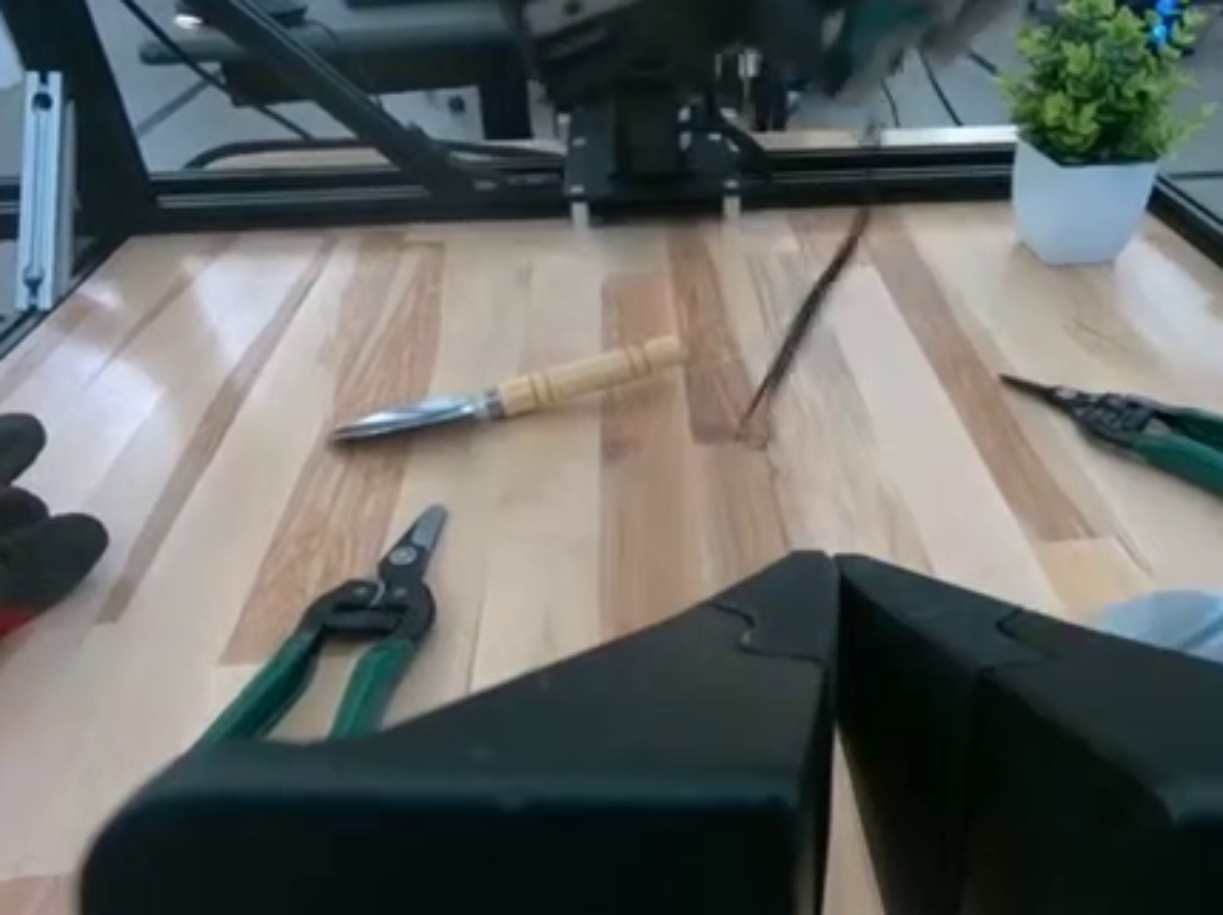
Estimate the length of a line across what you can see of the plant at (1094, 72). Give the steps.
Actual span ≈ 11.6 cm
Endpoints: (1025, 31), (1192, 130)
Span in pixels = sqrt((1192 - 1025)^2 + (130 - 31)^2) = 194 px
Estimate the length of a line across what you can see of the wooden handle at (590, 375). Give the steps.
Actual span ≈ 9.5 cm
Endpoints: (499, 401), (683, 349)
Span in pixels = sqrt((683 - 499)^2 + (401 - 349)^2) = 191 px
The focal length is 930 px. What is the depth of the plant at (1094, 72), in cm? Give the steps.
Depth = focal length * actual span / span in pixels = 930 * 11.6 / 194 = 55.6 cm
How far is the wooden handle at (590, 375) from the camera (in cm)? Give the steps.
Depth = focal length * actual span / span in pixels = 930 * 9.5 / 191 = 46.3 cm
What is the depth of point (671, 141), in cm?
64.9
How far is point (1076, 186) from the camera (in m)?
0.563
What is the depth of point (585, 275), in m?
0.583
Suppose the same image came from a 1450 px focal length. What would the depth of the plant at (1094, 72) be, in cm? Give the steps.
Depth = focal length * actual span / span in pixels = 1450 * 11.6 / 194 = 86.7 cm
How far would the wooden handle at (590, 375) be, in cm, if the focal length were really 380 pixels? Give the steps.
Depth = focal length * actual span / span in pixels = 380 * 9.5 / 191 = 18.9 cm
